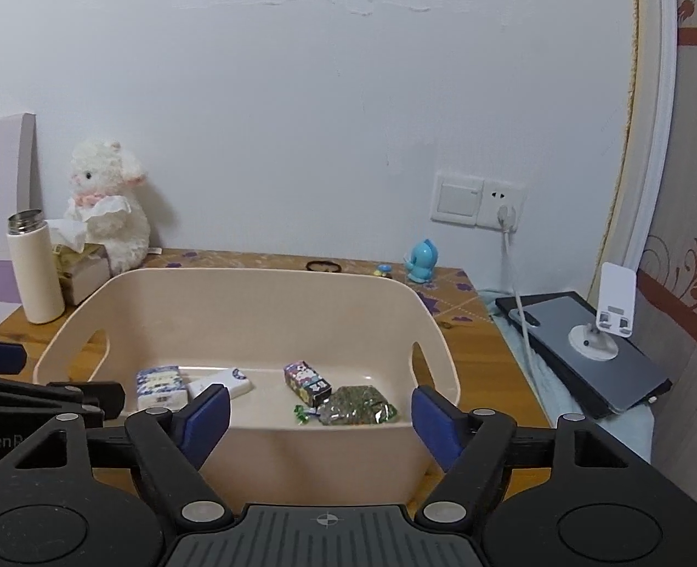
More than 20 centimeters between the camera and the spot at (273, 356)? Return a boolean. True
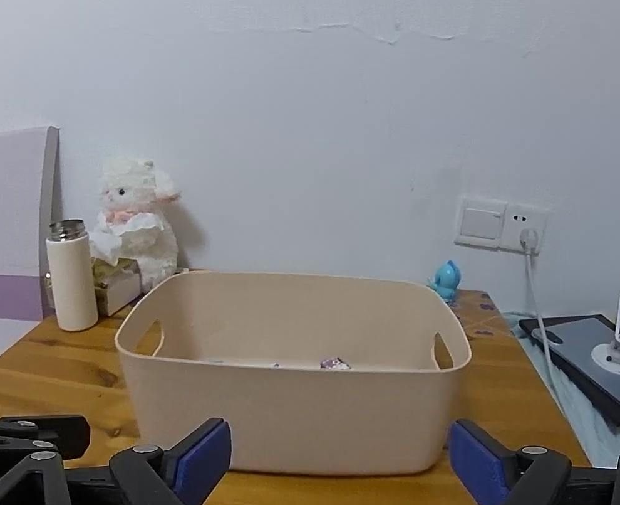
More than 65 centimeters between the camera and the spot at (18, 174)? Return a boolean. True
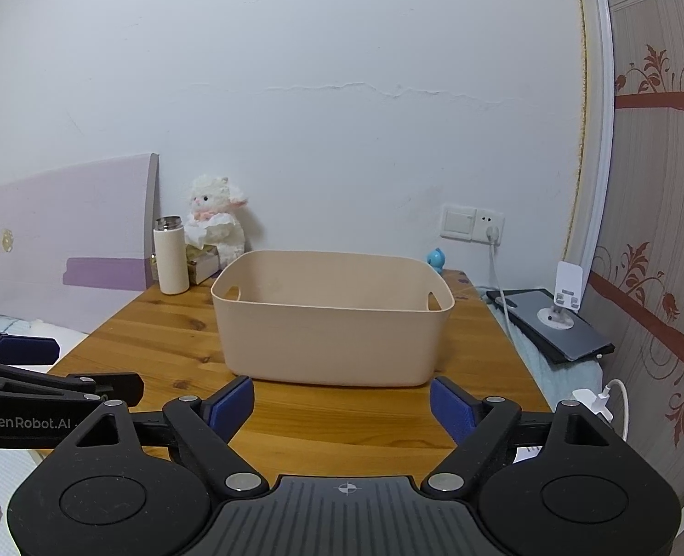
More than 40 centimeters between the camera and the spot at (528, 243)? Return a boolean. True
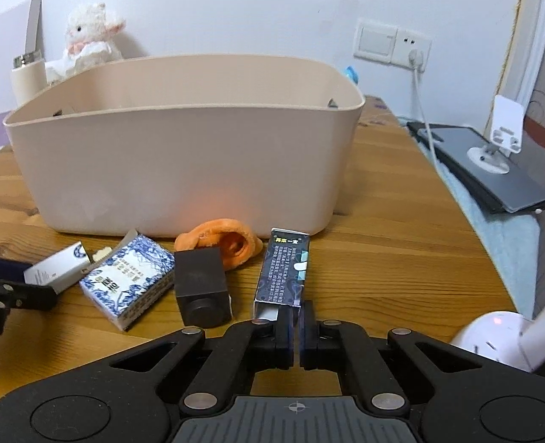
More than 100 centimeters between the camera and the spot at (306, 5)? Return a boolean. False
